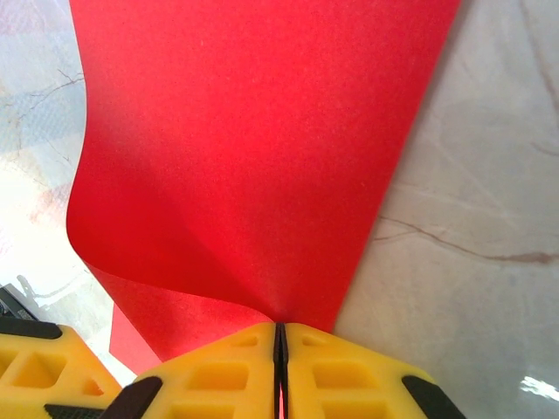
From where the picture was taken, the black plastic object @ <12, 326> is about 102 mm away.
